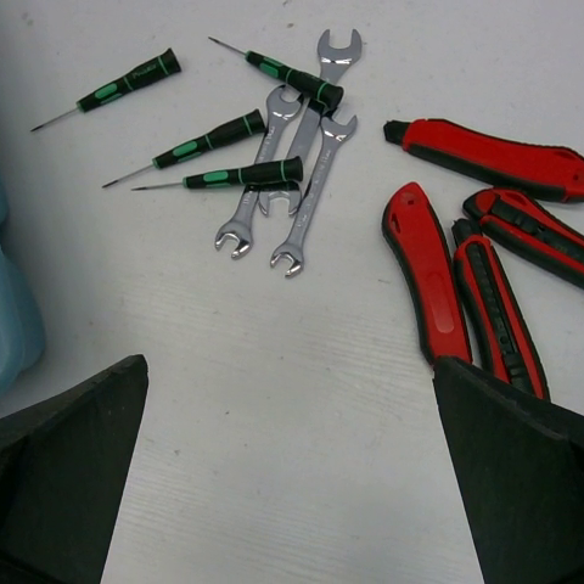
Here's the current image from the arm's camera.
Query: With x increasing rightward in the image, would sorting the list [the red-and-black tool handle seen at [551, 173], the black screwdriver seen at [281, 170]] by descending x leave it unchanged?
Result: yes
Query: In the camera view, does sliding the red-and-black tool handle away from the thin black-handled screwdriver seen at [162, 66] mean moving it right or left?
Result: right
Query: Rotate this image 180 degrees: would the thin black-handled screwdriver seen at [162, 66] then appear higher than the red-and-black tool handle?
Result: no
Query: Reading the image from its top edge downward, does the red-and-black tool handle come before the thin black-handled screwdriver seen at [162, 66]?
Result: no
Query: If the black screwdriver seen at [281, 170] were pushed sideways until it fit snugly against the thin black-handled screwdriver seen at [162, 66], which way would it travel in the photo, left or right?
Result: left
